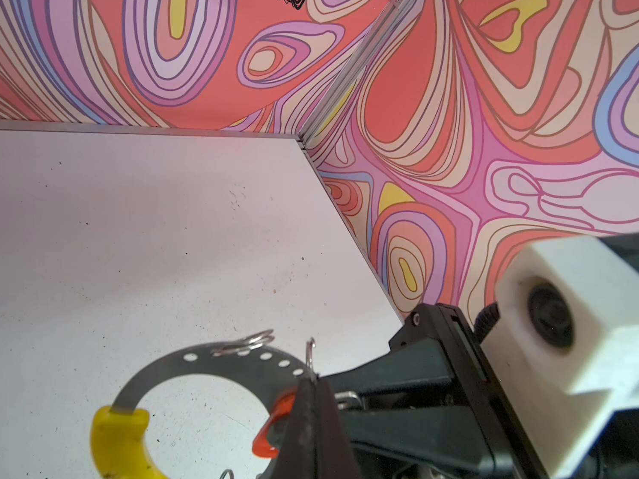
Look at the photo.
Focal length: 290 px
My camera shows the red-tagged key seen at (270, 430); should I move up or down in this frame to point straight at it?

Down.

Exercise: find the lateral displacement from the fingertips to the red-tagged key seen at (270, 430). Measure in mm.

16 millimetres left.

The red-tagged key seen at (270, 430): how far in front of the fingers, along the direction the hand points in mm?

Roughly 7 millimetres.

